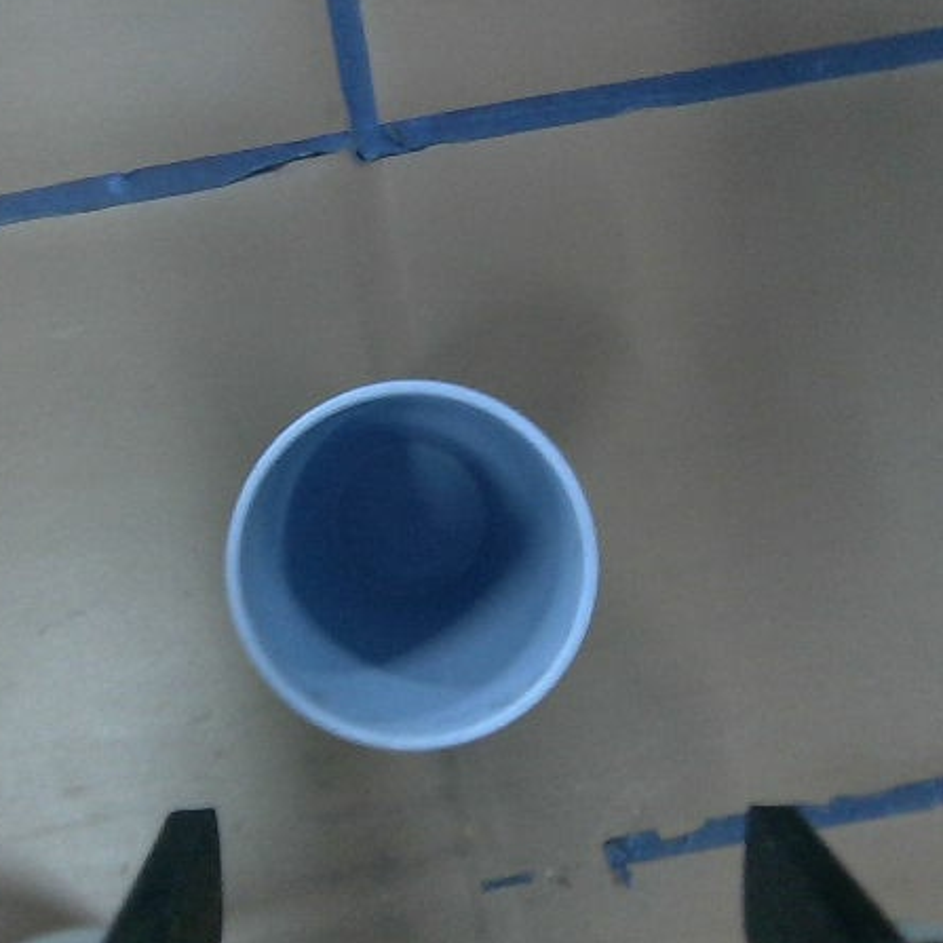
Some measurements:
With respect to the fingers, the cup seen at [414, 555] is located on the left.
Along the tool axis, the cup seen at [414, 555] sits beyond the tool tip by 150 millimeters.
